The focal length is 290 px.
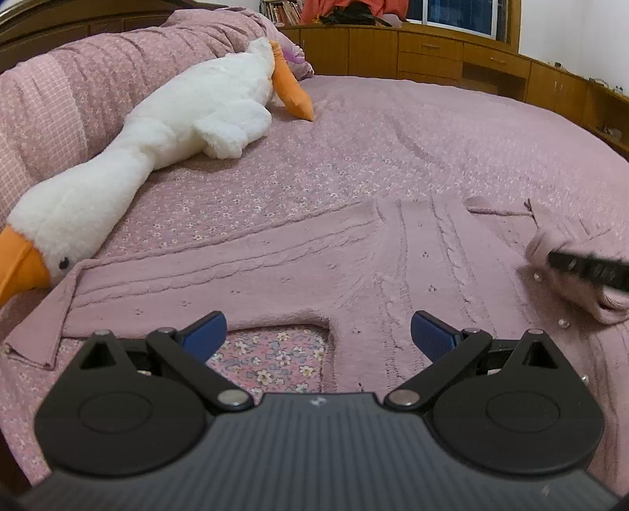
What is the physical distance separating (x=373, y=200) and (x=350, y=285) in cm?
14.5

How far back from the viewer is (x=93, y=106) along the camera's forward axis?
1.213ft

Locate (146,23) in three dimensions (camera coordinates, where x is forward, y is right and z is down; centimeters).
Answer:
(83.6, -74.8, -96.1)

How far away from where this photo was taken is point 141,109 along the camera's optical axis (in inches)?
15.89

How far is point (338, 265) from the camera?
27.9 cm

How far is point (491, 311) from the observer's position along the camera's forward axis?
226mm

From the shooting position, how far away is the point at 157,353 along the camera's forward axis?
74 millimetres

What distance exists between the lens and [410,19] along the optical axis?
199.1 centimetres

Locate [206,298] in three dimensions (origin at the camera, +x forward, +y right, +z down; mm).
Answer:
(248, -100, 48)

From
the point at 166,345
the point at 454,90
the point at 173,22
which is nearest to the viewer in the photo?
the point at 166,345

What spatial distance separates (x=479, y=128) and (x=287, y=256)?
0.653 meters

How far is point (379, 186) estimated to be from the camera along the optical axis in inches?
16.04

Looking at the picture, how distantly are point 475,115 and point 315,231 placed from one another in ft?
2.503

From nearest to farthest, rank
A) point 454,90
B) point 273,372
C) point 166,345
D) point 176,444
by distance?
point 176,444 < point 166,345 < point 273,372 < point 454,90

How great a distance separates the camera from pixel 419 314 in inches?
5.03

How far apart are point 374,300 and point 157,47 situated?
695 millimetres

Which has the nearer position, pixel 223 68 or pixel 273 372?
pixel 273 372

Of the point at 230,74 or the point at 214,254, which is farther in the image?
the point at 230,74

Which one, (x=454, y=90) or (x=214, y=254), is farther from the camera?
(x=454, y=90)

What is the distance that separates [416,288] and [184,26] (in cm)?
95.1

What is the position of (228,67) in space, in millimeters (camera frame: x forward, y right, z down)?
(527, -193, -379)

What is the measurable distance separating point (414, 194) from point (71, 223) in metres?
0.427

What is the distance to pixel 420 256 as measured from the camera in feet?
0.935
